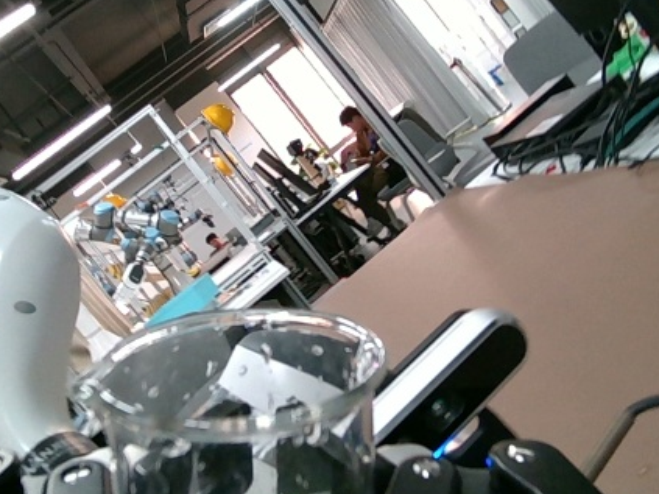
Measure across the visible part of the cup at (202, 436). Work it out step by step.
Actual span ≈ 4.6 cm
Opposite edges: (106, 436), (371, 436)
Apparent span = 371 - 106 = 265 px
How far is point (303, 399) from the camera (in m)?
0.123
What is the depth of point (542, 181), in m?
0.988
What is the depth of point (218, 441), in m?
0.095
